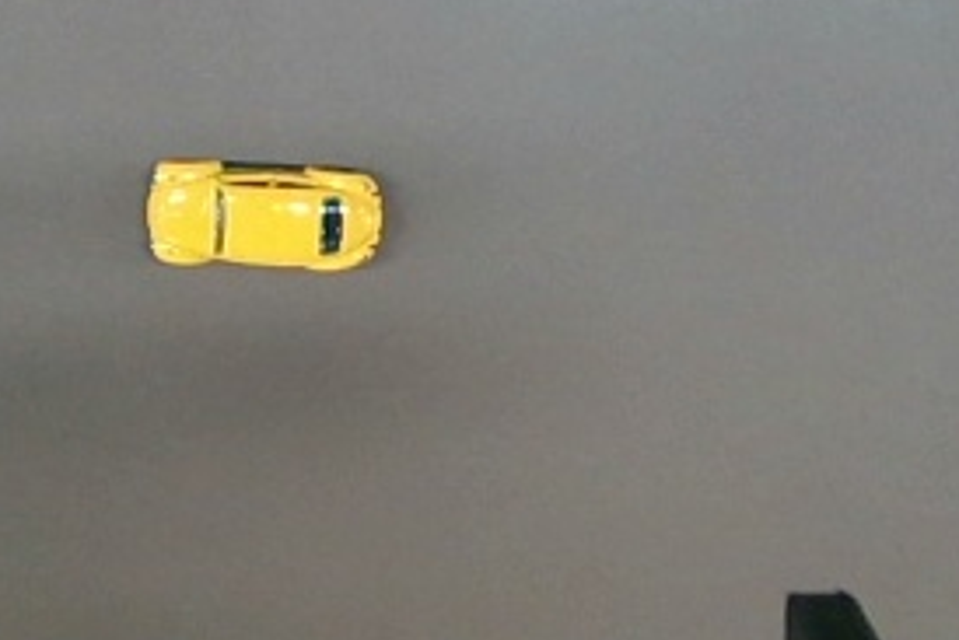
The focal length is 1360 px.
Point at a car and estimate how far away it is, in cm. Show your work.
Position in the image: (260, 215)
Edges: (144, 213), (382, 219)
Span in the image = sqrt((382 - 144)^2 + (219 - 213)^2) = 238 px
Real span: about 10.5 cm
Distance = focal length * real span / span in the image = 1360 * 10.5 / 238 = 60.0 cm
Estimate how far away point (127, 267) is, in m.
0.639
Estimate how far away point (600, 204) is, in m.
0.628
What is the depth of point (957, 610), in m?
0.639
